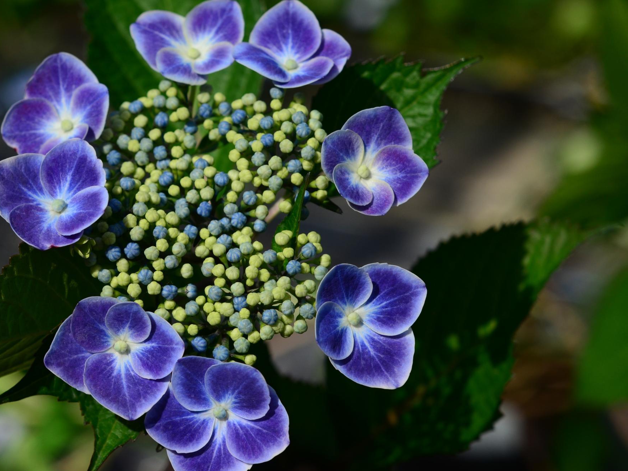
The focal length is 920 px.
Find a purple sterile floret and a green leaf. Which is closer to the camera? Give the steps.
Purple sterile floret: pixel (217, 422), depth ≈ 25.7 cm
Green leaf: pixel (457, 342), depth ≈ 31.0 cm
Comparison: 25.7 < 31.0
Closer: purple sterile floret
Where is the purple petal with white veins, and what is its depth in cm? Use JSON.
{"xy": [379, 358], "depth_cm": 25.7}
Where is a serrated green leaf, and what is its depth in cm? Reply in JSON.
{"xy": [393, 94], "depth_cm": 29.1}
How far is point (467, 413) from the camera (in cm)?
30.5
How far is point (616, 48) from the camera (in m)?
0.395
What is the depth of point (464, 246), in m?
0.311
